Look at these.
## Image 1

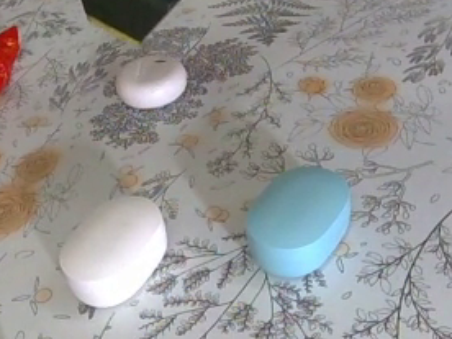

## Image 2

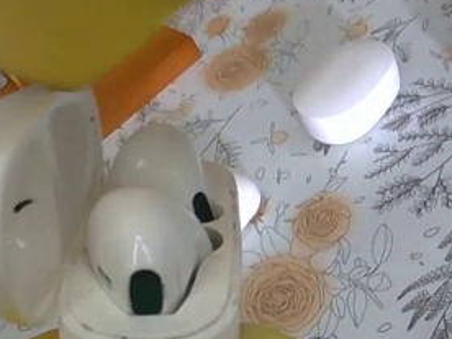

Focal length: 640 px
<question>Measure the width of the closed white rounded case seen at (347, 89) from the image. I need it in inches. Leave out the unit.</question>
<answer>2.2</answer>
